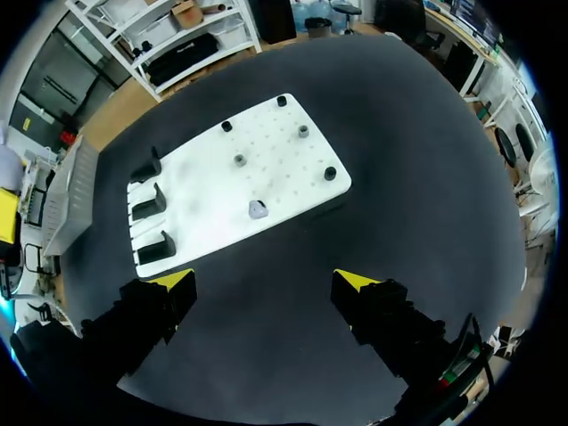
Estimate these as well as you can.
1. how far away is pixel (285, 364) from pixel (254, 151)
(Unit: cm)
about 24.7 cm
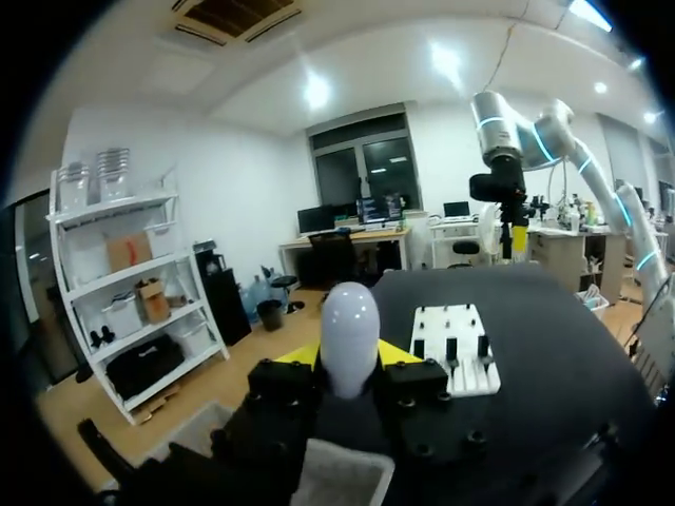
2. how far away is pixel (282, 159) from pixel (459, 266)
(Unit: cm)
about 284.1 cm
